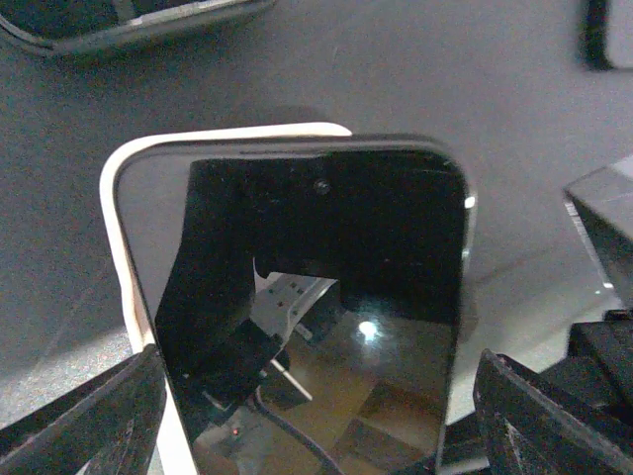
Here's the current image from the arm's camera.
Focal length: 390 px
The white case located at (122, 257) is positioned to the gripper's left.
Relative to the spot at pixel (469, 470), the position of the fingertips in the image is higher.
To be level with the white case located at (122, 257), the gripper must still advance 0.024 metres.
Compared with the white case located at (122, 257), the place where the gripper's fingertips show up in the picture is lower.
